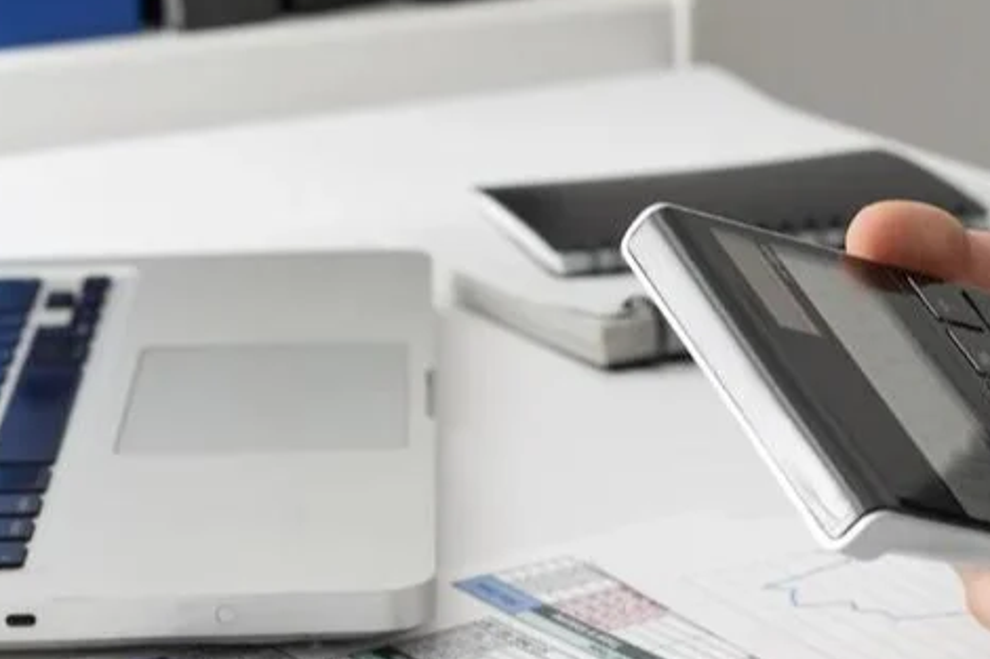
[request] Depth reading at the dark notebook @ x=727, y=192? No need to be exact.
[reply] 1093 millimeters
